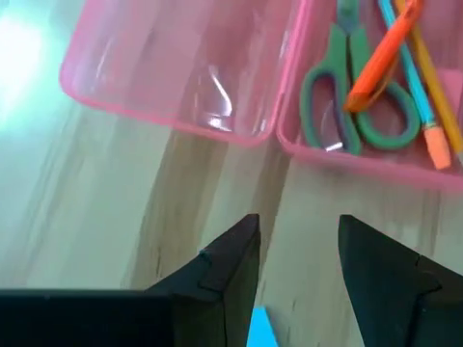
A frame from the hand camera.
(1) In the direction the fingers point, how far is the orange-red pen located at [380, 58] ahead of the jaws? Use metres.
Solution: 0.109m or so.
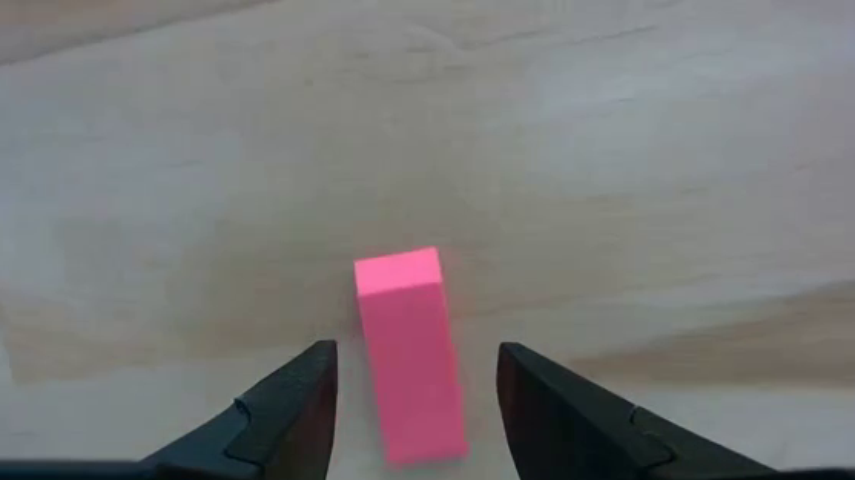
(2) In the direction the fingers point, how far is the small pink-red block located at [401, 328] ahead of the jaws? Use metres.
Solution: 0.006m or so.
